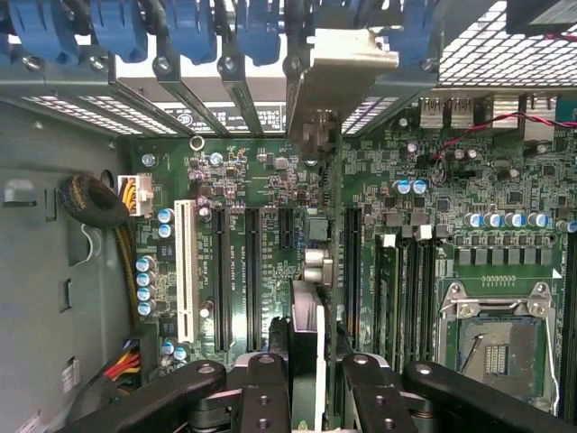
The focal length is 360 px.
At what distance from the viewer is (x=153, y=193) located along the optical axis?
220 millimetres

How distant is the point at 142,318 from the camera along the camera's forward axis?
0.223 metres

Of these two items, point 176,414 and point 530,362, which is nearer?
point 176,414

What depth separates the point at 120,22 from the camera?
9.5cm

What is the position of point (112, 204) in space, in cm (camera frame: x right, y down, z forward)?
(-9.1, -0.8, 18.3)

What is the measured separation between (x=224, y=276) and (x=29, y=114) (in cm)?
12.9

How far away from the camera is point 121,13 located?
0.309 ft

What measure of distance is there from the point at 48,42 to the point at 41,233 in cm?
8.4

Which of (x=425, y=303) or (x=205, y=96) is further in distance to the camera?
(x=425, y=303)

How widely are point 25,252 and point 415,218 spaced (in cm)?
20.0

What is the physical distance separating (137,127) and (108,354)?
128mm

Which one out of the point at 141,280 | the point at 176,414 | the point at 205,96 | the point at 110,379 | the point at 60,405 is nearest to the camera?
the point at 176,414

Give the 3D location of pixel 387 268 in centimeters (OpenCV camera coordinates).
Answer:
(6.2, 3.0, 22.2)

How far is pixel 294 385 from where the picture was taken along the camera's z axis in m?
0.113

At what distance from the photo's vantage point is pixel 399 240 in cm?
20.9

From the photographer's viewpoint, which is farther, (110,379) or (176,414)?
(110,379)

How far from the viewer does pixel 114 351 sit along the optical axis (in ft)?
0.680

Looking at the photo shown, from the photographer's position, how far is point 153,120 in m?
0.168

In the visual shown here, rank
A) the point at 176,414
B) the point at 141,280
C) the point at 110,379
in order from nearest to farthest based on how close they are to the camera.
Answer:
1. the point at 176,414
2. the point at 110,379
3. the point at 141,280

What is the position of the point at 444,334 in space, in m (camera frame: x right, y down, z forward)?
(0.101, 0.073, 0.227)

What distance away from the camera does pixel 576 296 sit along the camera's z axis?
22.6 cm

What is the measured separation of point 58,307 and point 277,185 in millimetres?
130

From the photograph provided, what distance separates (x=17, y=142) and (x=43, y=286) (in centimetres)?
6.0
